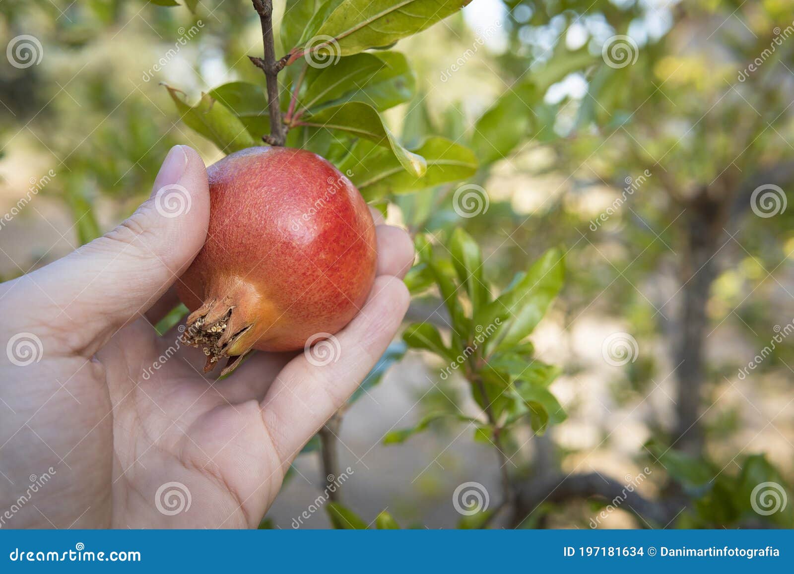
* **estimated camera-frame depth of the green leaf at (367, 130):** 26.0 centimetres
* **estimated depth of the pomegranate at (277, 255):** 25.2 centimetres
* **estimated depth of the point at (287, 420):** 29.7 centimetres
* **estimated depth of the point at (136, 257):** 27.0 centimetres
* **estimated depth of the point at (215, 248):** 26.5 centimetres
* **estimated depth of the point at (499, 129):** 33.7 centimetres
